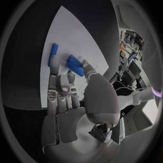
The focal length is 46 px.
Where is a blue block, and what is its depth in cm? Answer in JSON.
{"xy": [75, 65], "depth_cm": 11.6}
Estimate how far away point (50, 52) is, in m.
0.086
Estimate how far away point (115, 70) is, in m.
0.499
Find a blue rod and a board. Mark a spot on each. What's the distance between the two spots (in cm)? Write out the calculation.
Blue rod: pixel (52, 53), depth: about 8.7 cm
Board: pixel (68, 37), depth: about 9.3 cm
Gap across the image: about 4.9 cm
Depth gap = 9.3 - 8.7 = 0.6 cm
Straight-line distance = sqrt(gap across the image^2 + depth gap^2) = sqrt(4.9^2 + 0.6^2) = 4.9 cm
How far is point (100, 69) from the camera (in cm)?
26.3
